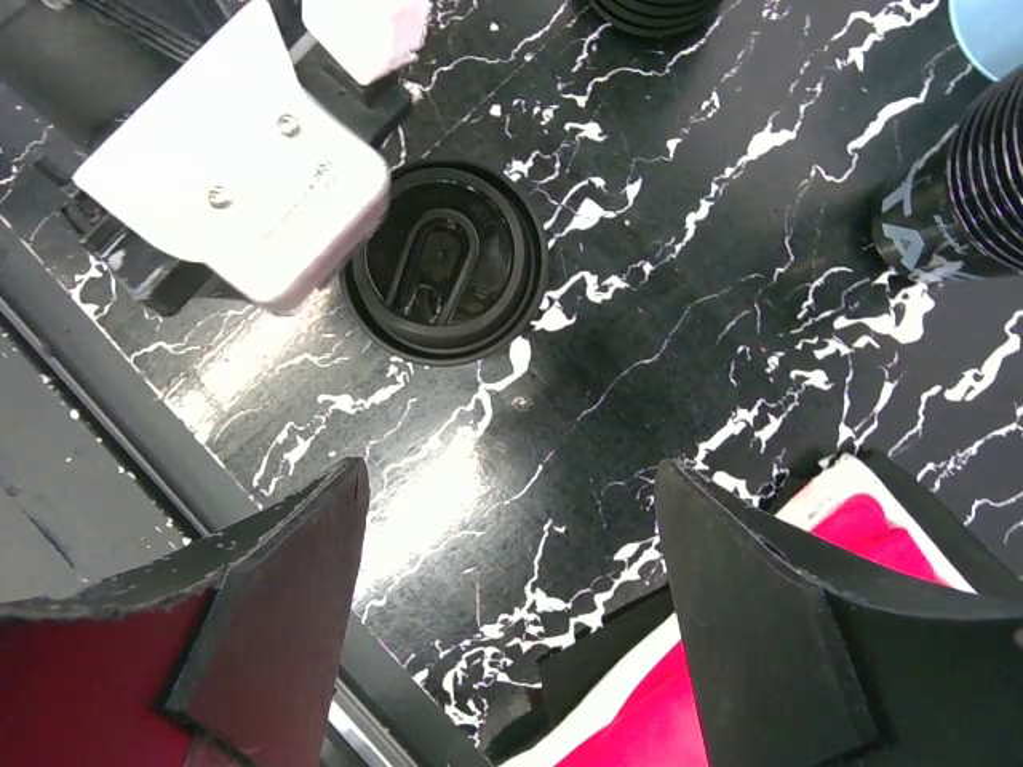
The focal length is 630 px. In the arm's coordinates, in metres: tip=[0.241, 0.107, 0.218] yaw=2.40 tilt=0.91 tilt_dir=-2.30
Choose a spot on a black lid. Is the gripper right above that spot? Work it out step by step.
Black lid: pixel (445, 283)
Where the gripper would land: (520, 438)
Error right in the image ≈ -0.039 m
Error up in the image ≈ 0.085 m
Image right, in the arm's axes = (cos(yaw), sin(yaw)) = (cos(2.40), sin(2.40)) = (-0.737, 0.675)
Image up, in the arm's axes = (-sin(yaw), cos(yaw)) = (-0.675, -0.737)
Move = error right * image right + error up * image up = -0.039 * (-0.737, 0.675) + 0.085 * (-0.675, -0.737) = (-0.029, -0.089) m
Goal = tip + move = (0.241, 0.107) + (-0.029, -0.089) = (0.212, 0.018) m
Distance to move = sqrt((-0.029)^2 + (-0.089)^2) = 0.094 m
Lined up (within 0.02 m)? 0.094 >= 0.02, so no
